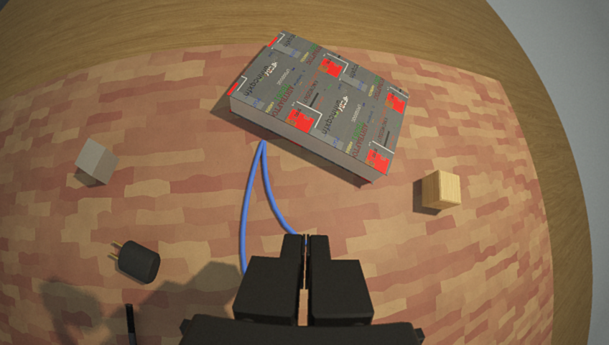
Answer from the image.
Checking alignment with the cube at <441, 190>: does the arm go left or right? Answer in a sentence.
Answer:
To line up with the cube at <441, 190>, the gripper must shift right.
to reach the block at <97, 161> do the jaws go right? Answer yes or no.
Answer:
no
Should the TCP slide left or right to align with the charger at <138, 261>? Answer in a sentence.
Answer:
To reach the charger at <138, 261>, the hand has to go left.
